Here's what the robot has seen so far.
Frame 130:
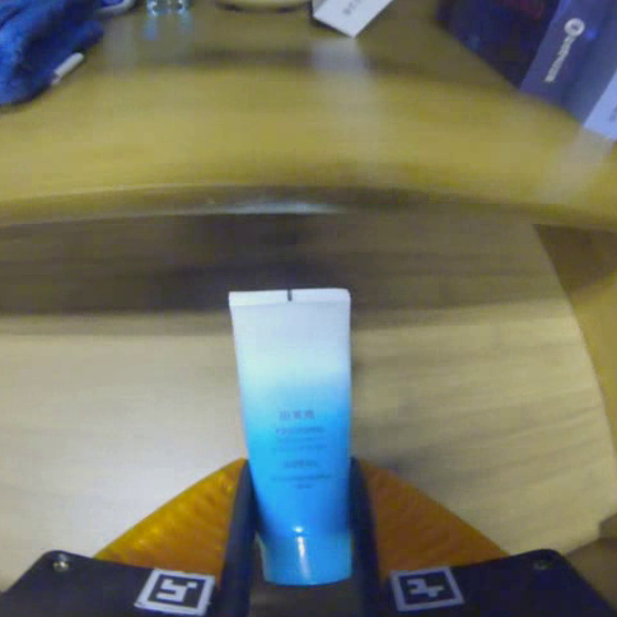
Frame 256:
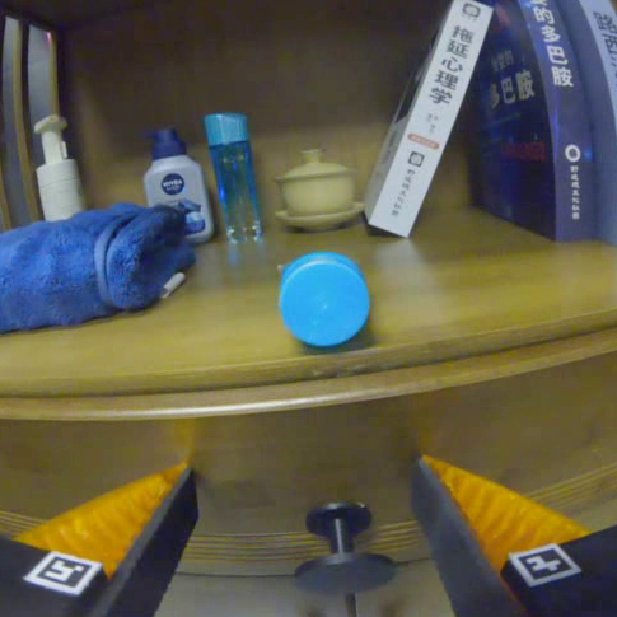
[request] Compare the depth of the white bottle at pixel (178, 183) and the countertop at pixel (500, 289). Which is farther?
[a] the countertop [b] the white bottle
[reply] [b]
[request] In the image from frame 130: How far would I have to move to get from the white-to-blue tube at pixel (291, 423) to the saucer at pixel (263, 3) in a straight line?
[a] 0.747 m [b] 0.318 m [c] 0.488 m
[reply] [b]
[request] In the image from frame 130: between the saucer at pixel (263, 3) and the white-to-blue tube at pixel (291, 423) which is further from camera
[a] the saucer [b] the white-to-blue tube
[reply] [a]
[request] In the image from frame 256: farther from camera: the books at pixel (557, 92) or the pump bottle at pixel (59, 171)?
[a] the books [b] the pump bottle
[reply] [b]
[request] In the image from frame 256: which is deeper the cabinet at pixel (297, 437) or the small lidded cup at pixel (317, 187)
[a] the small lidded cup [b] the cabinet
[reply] [a]
